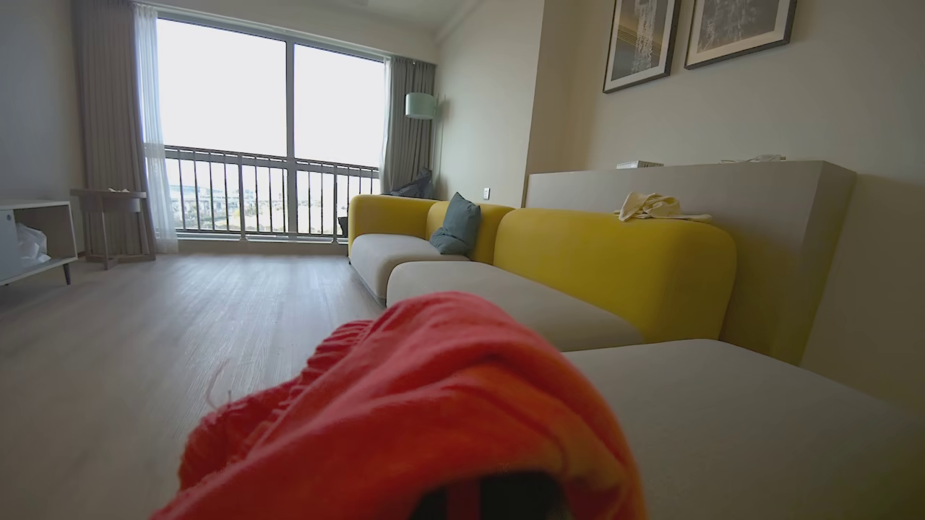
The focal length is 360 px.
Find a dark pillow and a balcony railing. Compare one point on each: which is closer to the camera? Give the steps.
Dark pillow: pixel (454, 239), depth ≈ 200.1 cm
Balcony railing: pixel (242, 193), depth ≈ 323.2 cm
Compare the depths: 200.1 < 323.2
Closer: dark pillow
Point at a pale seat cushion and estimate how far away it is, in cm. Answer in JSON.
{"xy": [576, 326], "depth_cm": 97.5}
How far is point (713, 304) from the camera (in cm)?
100.7
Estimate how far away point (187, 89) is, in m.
2.910
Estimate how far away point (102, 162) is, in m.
2.581
